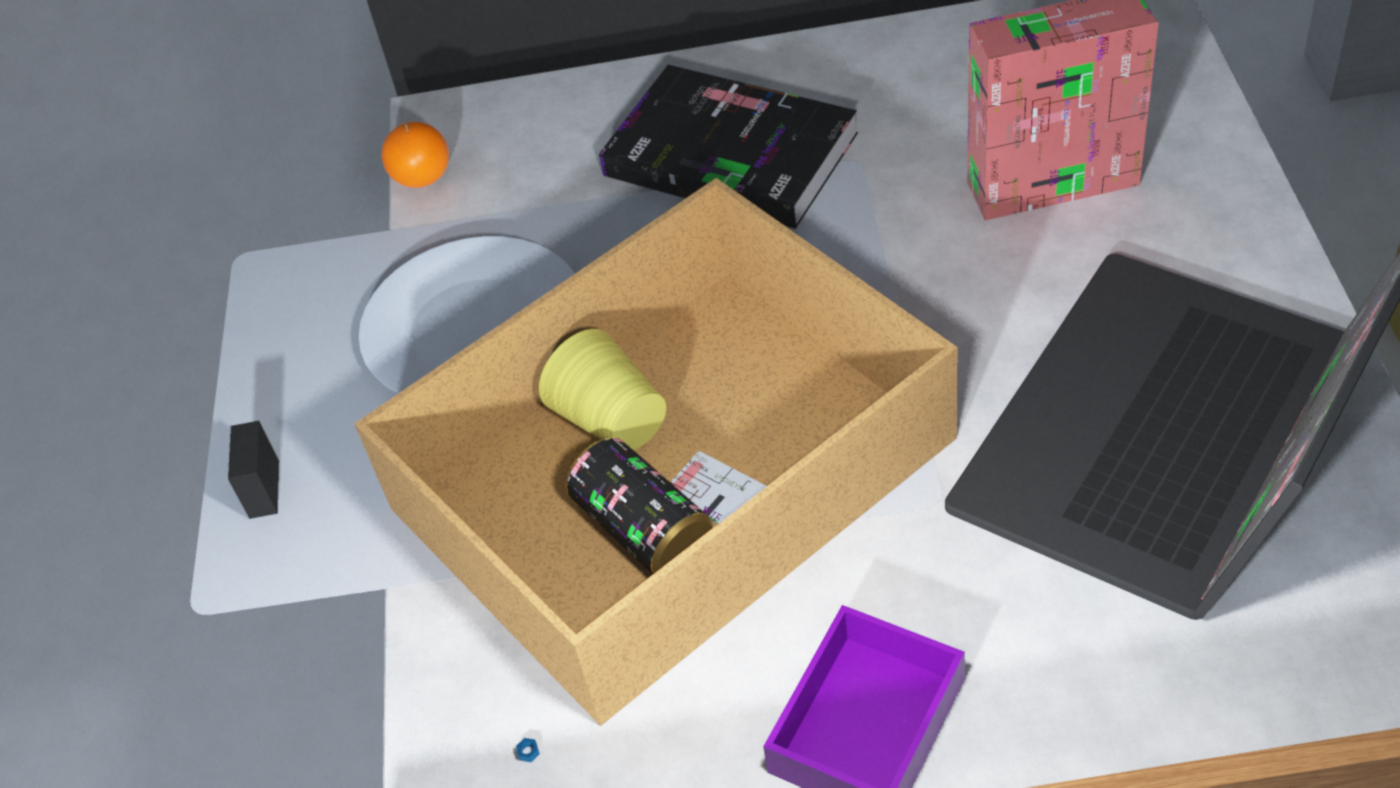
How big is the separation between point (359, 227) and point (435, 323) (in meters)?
1.515

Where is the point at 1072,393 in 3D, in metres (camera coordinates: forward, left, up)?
(1.450, -0.324, 0.000)

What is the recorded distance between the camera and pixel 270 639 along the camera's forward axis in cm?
248.7

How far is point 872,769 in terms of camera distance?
4.106ft

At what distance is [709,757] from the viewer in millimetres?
1277

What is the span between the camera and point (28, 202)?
3207 millimetres

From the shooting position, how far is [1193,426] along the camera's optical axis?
55.59 inches

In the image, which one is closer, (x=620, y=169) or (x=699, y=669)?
(x=699, y=669)

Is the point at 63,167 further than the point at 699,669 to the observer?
Yes

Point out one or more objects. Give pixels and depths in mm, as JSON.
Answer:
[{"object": "laptop", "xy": [1166, 431], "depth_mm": 1411}, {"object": "cup", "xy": [601, 389], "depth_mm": 1427}]

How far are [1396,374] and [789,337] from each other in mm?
1426

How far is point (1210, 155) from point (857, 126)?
35.2 centimetres

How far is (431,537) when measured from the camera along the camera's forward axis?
139.8cm

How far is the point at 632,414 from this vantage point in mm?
1426

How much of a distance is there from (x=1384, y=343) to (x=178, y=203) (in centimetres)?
215.0

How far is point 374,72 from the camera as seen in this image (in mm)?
3346

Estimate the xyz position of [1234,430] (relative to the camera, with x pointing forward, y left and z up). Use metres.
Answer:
(1.403, -0.450, -0.031)

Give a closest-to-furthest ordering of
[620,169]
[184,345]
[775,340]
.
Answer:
[775,340]
[620,169]
[184,345]
